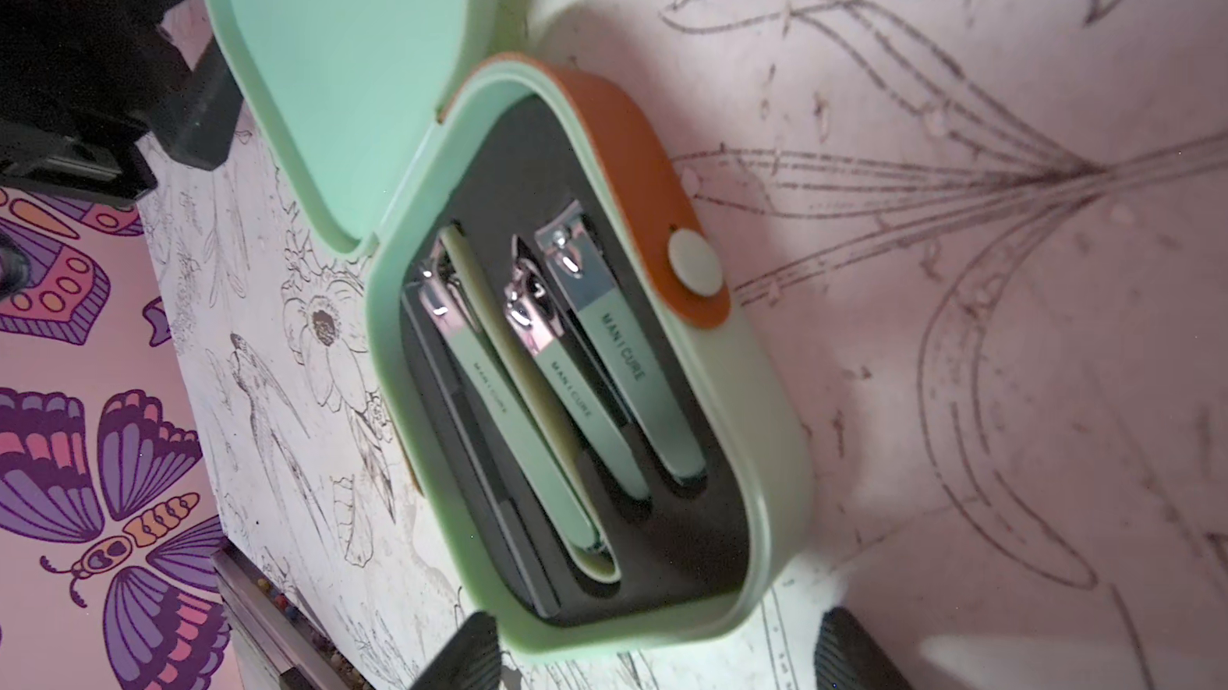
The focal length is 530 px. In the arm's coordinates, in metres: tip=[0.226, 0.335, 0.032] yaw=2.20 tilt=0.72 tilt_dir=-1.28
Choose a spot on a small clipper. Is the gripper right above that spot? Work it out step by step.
Small clipper: at (573, 257)
Going straight down, the gripper lands at: (683, 620)
Error right in the image ≈ -0.029 m
Error up in the image ≈ 0.063 m
Image right, in the arm's axes = (cos(yaw), sin(yaw)) = (cos(2.20), sin(2.20)) = (-0.589, 0.808)
Image up, in the arm's axes = (-sin(yaw), cos(yaw)) = (-0.808, -0.589)
Move = error right · image right + error up · image up = -0.029 · (-0.589, 0.808) + 0.063 · (-0.808, -0.589) = (-0.034, -0.061) m
New position = tip + move = (0.226, 0.335) + (-0.034, -0.061) = (0.192, 0.274) m
Distance to move = √((-0.034)² + (-0.061)²) = 0.070 m
Lined up (within 0.02 m)? 0.070 ≥ 0.02, so no
